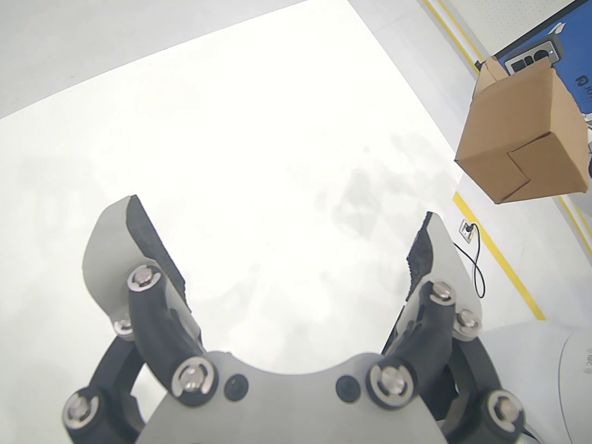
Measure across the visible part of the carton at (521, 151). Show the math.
True span ≈ 12.9 cm
Edges: (521, 70), (521, 200)
Apparent span = 200 - 70 = 130 px
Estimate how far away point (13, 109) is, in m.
0.77
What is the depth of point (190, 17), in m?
1.15
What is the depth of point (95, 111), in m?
0.31
